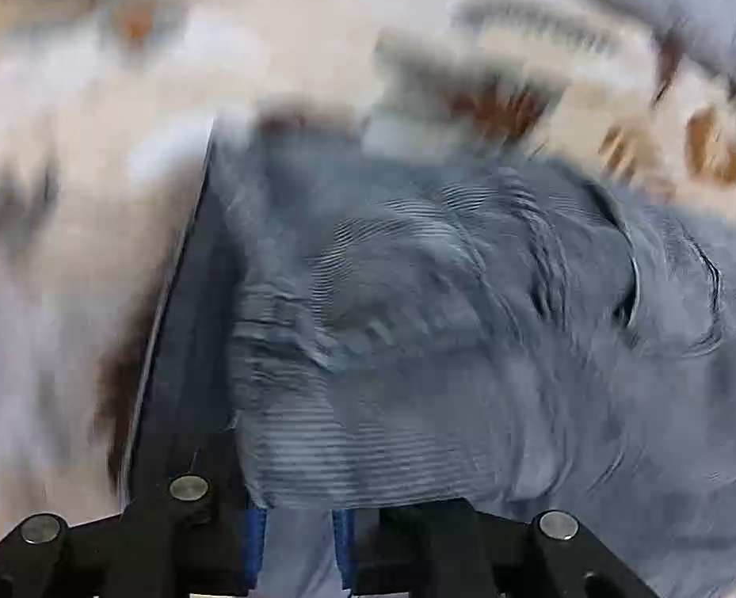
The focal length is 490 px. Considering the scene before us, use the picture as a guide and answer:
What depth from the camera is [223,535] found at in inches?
2.77

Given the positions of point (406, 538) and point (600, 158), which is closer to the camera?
point (406, 538)

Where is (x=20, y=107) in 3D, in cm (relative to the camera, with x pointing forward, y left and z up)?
(19.6, 18.2, 10.1)

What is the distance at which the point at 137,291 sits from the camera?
7.32 inches

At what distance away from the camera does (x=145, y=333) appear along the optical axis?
181 mm

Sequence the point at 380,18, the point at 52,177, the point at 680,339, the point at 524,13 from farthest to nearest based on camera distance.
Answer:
1. the point at 524,13
2. the point at 380,18
3. the point at 680,339
4. the point at 52,177

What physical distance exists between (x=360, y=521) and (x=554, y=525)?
33mm

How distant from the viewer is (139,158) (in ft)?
0.69

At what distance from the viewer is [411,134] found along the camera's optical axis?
10.67 inches

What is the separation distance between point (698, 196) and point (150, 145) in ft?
1.47

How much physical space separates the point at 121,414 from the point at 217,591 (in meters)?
0.12

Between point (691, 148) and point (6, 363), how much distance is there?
564 mm

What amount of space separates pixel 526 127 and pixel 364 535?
0.30m

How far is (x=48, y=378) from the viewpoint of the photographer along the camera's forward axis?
161mm

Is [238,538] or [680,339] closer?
[238,538]

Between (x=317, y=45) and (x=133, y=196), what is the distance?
0.16 meters

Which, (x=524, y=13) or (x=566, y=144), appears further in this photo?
(x=524, y=13)

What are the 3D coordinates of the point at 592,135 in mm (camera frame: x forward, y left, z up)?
(338, -178, 122)

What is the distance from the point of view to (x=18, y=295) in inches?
6.59

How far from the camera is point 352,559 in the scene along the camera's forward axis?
0.234 feet

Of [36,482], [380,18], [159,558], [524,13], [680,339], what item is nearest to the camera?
[159,558]

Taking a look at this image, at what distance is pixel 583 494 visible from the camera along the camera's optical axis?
0.555 feet

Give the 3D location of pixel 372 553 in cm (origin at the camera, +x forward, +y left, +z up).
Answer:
(7.1, -0.2, -4.1)
